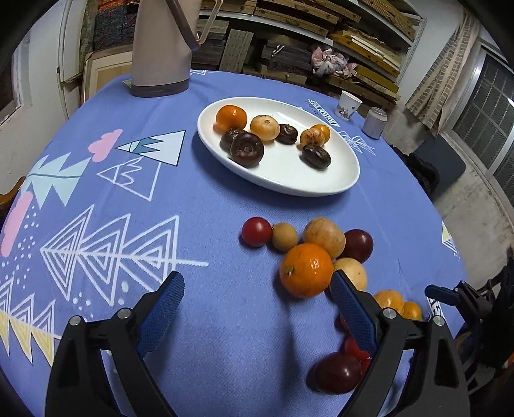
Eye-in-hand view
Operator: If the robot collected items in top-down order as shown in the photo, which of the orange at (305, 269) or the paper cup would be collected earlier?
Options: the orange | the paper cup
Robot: the paper cup
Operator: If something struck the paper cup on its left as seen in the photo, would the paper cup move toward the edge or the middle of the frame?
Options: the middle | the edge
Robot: the edge
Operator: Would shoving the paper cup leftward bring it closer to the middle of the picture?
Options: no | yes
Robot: yes
